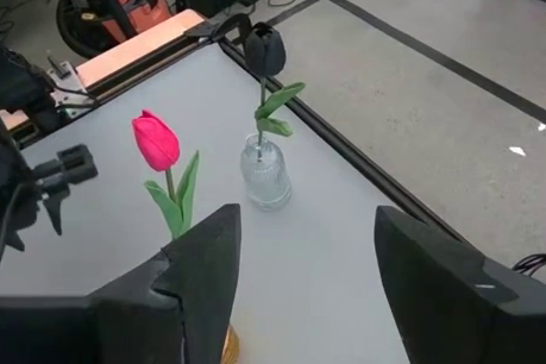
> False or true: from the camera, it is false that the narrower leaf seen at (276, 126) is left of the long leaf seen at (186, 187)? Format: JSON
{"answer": "true"}
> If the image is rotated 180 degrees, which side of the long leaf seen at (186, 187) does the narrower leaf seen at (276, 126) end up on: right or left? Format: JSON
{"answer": "left"}
